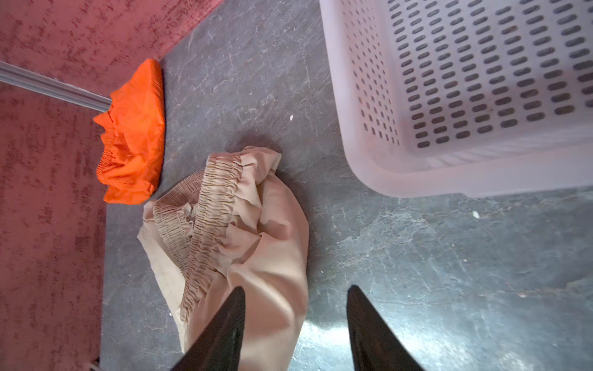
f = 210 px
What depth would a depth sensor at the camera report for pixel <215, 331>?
approx. 0.069 meters
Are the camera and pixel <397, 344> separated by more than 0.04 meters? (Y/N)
Y
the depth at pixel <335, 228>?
approx. 0.255 meters
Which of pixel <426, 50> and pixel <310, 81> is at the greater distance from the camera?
pixel <310, 81>
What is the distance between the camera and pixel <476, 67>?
approx. 0.198 meters
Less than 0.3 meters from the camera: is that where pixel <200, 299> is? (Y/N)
Y
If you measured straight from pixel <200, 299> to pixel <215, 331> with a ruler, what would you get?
approx. 0.183 meters
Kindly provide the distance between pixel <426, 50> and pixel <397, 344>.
approx. 0.259 meters
